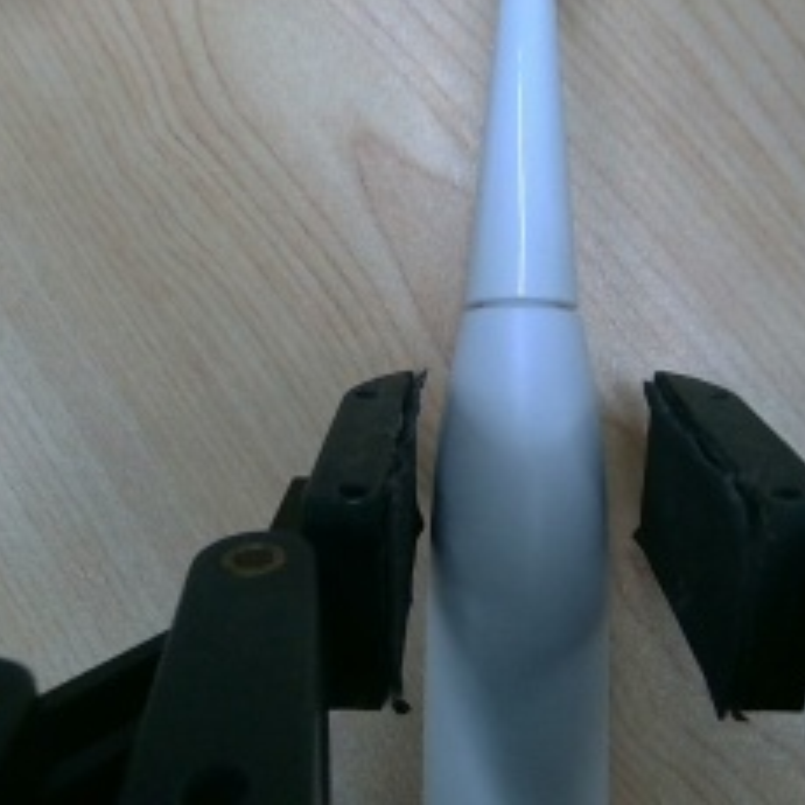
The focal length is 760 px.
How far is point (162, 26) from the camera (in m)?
0.122
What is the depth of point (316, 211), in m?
0.120
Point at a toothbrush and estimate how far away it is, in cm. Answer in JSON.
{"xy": [516, 603], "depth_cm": 8.3}
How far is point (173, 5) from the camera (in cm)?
12.2
